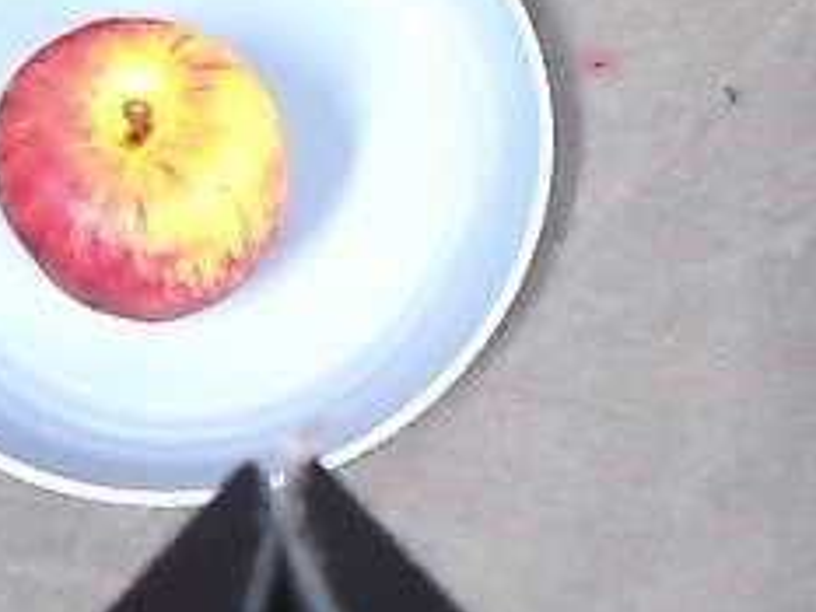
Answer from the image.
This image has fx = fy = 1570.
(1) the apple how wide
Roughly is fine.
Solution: 0.07 m
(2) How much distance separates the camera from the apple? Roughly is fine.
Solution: 0.37 m
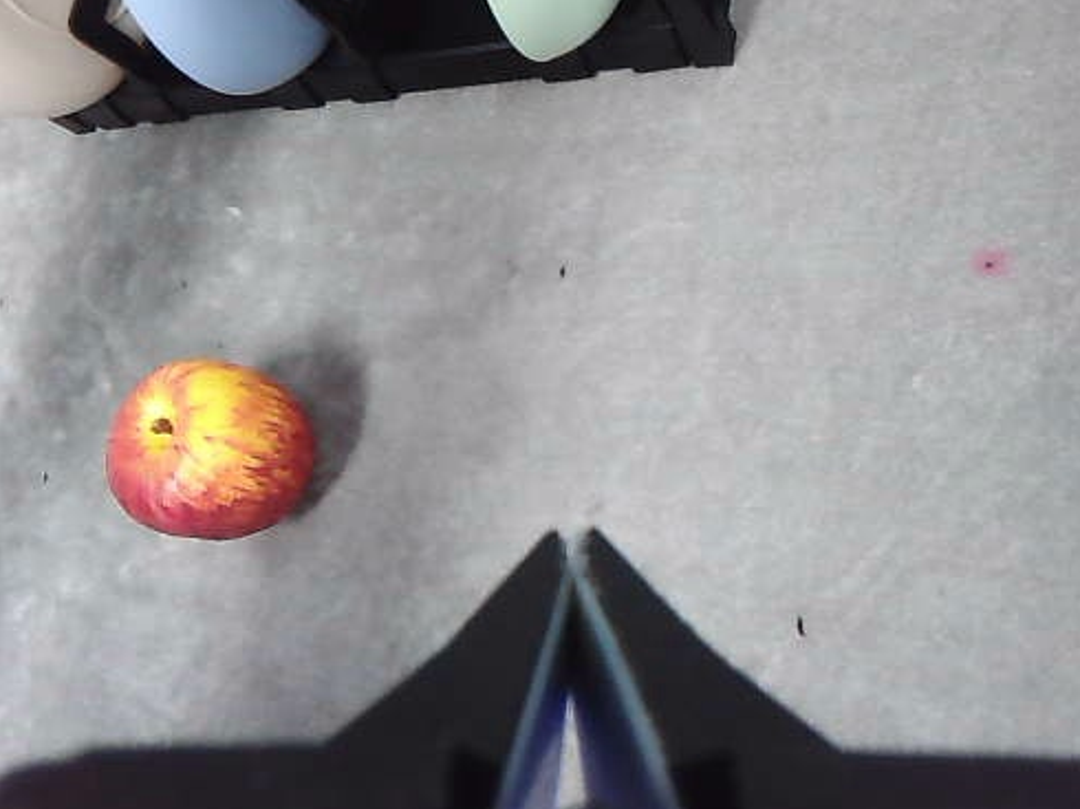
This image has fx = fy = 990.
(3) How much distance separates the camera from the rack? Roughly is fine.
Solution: 0.46 m
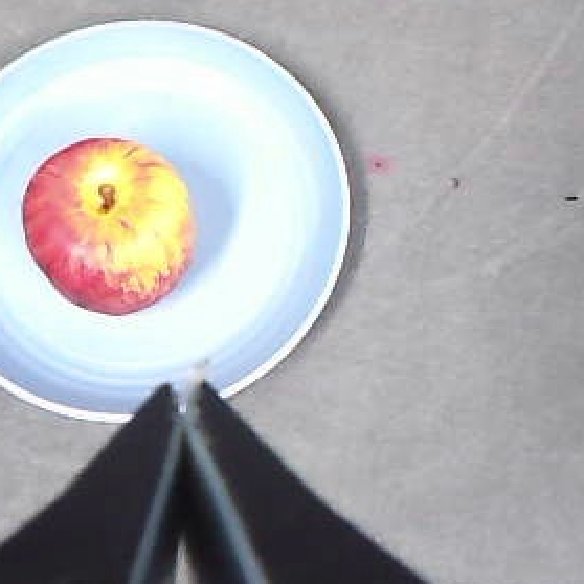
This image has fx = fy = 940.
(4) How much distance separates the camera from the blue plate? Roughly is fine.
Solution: 0.48 m
